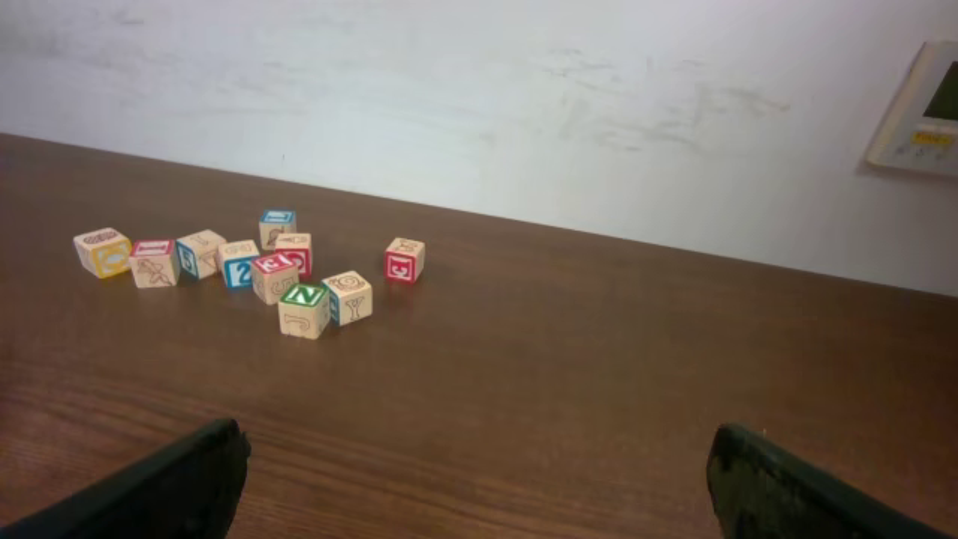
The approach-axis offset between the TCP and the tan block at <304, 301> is 10.0 inches.
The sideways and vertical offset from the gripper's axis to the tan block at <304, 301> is 5.2 inches to the left and 4.2 inches down.
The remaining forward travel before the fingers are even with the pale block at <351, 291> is 10.8 inches.
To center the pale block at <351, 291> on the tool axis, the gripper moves 4.0 inches to the left and 4.3 inches down.
